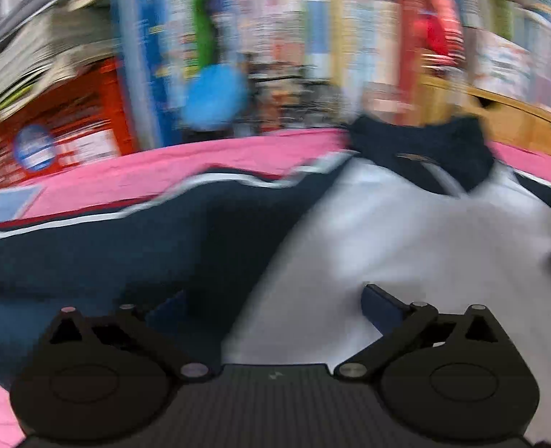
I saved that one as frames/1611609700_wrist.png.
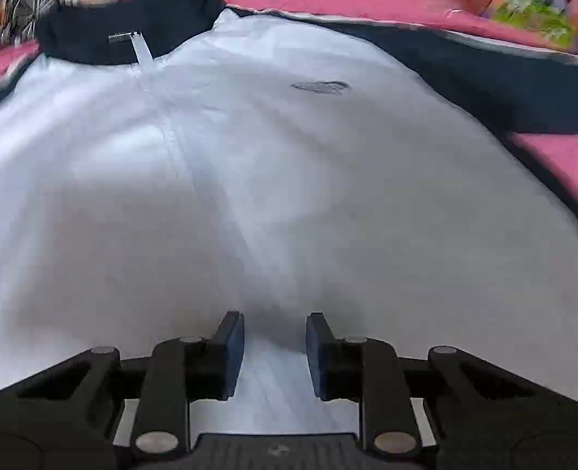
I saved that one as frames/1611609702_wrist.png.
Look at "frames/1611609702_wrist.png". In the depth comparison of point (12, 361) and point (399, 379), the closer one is point (399, 379).
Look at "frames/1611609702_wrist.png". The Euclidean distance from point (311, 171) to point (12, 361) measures 19.1 centimetres.
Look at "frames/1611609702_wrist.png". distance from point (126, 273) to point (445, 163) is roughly 19.7 centimetres
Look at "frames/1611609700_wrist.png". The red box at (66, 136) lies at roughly 26.6 centimetres from the camera.
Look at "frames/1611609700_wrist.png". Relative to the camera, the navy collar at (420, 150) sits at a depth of 25.7 centimetres.
